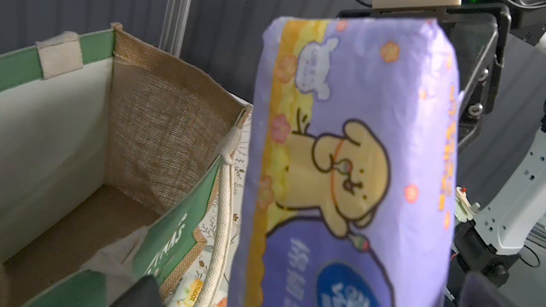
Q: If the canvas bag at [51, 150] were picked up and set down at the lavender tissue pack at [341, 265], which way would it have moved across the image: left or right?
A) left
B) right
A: B
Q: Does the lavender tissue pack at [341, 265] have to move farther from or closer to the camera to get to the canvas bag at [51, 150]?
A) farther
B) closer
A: A
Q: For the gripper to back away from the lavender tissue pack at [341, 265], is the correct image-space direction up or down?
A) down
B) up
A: A
